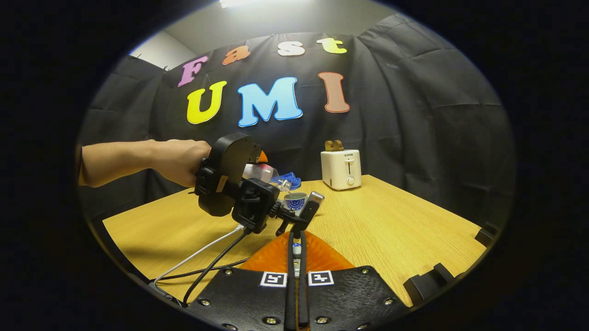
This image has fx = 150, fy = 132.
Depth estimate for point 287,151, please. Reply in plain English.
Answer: Maybe 76.4 cm.
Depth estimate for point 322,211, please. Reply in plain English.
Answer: Maybe 37.9 cm.
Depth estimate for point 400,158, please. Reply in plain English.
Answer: Maybe 63.6 cm.
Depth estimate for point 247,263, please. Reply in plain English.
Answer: Maybe 7.9 cm.
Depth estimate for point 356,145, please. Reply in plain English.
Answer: Maybe 75.9 cm.
